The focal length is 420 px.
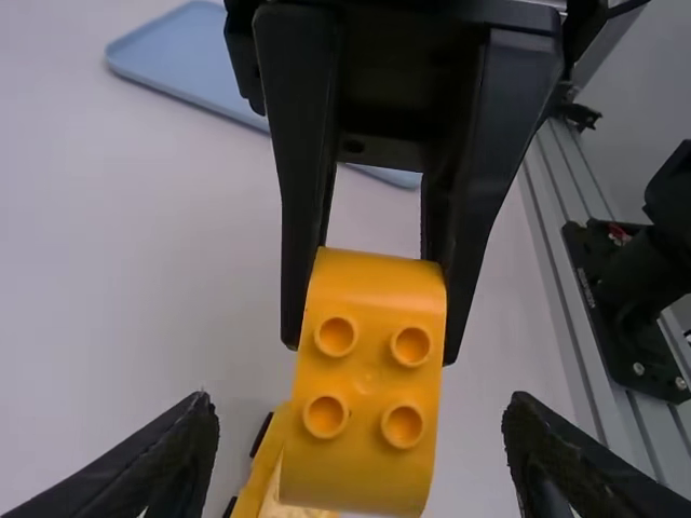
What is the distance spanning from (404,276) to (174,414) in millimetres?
55

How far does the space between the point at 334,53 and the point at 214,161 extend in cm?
33.4

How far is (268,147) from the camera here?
44.5 cm

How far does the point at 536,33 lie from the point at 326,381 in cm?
9.3

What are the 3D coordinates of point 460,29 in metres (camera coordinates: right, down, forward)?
(0.025, -0.055, 0.098)

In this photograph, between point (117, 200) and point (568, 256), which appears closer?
point (117, 200)

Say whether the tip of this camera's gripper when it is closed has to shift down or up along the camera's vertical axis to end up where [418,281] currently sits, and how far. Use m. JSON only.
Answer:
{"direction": "up", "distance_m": 0.030}

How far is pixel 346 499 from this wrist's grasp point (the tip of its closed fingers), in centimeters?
1.7

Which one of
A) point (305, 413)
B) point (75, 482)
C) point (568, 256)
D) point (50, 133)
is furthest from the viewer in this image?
point (568, 256)

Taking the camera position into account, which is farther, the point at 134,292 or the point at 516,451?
the point at 134,292

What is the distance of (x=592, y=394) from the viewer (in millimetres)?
358

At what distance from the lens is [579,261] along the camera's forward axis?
0.456 m

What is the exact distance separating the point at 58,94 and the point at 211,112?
0.136 m

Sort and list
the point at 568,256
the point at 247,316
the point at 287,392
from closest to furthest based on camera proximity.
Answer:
the point at 287,392, the point at 247,316, the point at 568,256

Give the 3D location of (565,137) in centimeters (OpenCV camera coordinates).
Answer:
(38.0, -22.7, 75.6)

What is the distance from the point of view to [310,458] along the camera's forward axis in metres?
0.085

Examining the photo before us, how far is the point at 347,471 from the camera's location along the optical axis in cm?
8.5

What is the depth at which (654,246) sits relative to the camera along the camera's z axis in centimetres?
35.9

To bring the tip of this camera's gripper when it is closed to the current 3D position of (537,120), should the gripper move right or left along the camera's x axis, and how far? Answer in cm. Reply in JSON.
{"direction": "right", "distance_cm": 4.2}

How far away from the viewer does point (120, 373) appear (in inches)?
9.74

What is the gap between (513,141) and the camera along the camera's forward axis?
9.7 cm

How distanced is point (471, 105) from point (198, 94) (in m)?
0.422

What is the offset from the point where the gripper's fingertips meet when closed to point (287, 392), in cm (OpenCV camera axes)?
(-4.5, 5.0, 18.1)

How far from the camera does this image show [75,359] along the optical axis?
0.244 meters

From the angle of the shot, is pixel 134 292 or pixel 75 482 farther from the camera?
pixel 134 292

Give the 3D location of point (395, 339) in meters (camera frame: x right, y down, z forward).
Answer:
(0.008, 0.016, 0.088)

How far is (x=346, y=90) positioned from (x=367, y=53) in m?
0.016
